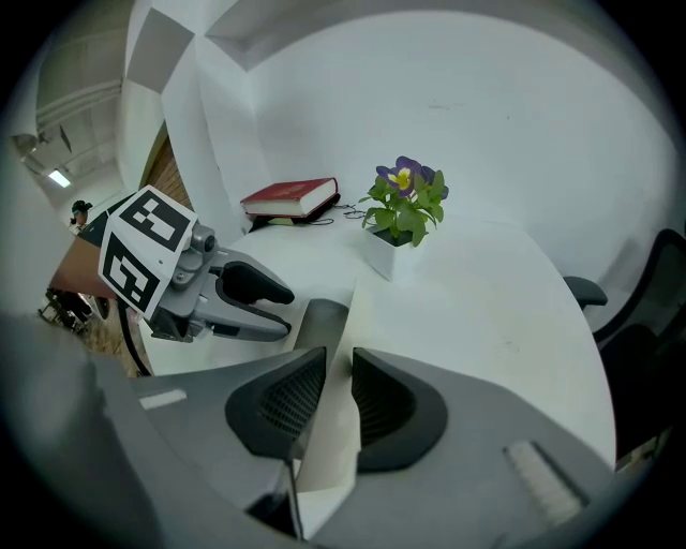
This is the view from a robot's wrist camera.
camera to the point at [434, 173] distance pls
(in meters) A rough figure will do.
0.15 m
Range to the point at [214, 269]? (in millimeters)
147 mm
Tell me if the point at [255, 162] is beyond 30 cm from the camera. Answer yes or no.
yes
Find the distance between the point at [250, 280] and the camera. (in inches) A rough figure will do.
7 in
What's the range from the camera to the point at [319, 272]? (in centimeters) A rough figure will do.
27 cm
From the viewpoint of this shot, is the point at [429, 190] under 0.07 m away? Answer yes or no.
no
